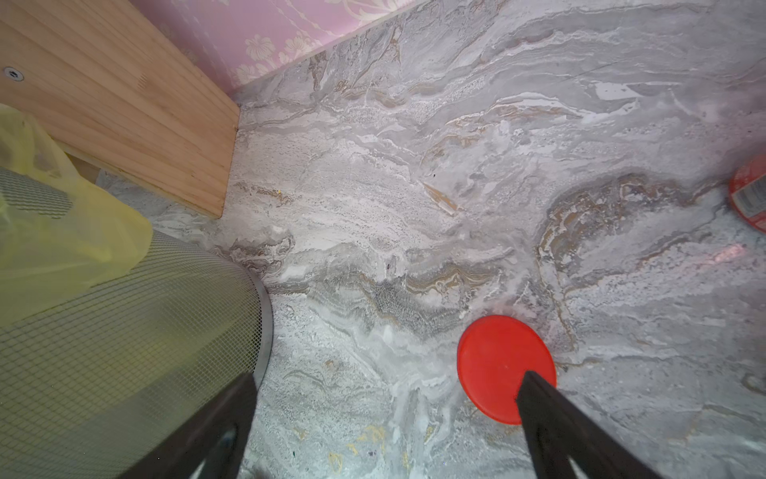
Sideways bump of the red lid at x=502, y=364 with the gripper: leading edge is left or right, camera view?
right
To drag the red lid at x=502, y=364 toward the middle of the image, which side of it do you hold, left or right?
left
